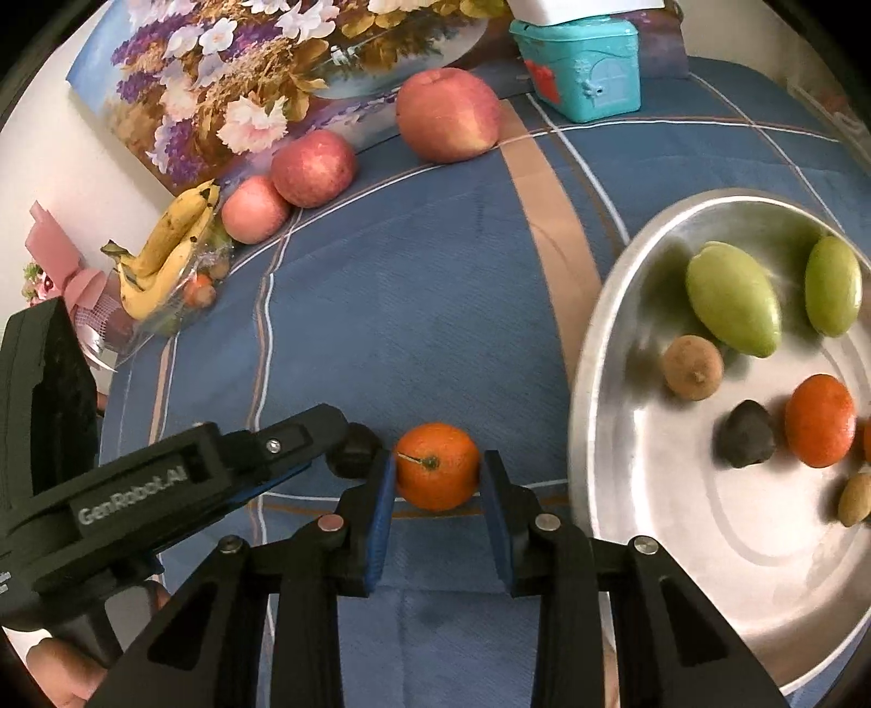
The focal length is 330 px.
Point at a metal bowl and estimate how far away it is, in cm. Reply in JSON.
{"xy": [700, 514], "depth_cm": 9.1}
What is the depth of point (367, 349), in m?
0.176
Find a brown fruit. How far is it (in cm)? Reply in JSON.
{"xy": [691, 365], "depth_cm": 9.4}
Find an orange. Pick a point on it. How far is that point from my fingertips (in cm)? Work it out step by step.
Where the fingertips would meet: at (437, 466), depth ≈ 12.9 cm
Orange: at (436, 458), depth ≈ 11.7 cm
Ahead = object depth - fingertip depth = 11.7 - 12.9 = -1.2 cm
Right of the fingertips ≈ 0.0 cm
Down from the fingertips ≈ -0.6 cm
Total distance = sqrt(ahead^2 + right^2 + down^2) = sqrt((-1.2)^2 + 0.0^2 + (-0.6)^2) = 1.3 cm
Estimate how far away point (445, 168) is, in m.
0.201
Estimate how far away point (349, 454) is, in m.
0.140
